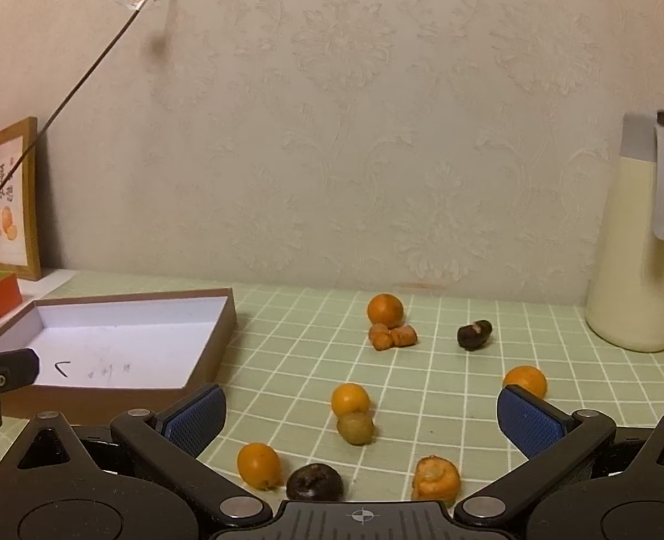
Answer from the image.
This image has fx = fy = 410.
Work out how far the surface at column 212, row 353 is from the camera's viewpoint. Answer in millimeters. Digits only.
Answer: 396
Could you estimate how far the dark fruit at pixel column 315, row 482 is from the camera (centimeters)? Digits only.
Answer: 24.1
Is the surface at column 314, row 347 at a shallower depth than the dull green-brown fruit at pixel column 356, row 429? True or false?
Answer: false
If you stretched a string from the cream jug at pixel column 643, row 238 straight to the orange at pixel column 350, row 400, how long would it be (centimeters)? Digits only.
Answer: 33.9
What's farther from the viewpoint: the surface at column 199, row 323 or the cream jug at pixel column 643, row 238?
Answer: surface at column 199, row 323
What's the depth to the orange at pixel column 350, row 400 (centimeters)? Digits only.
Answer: 32.3
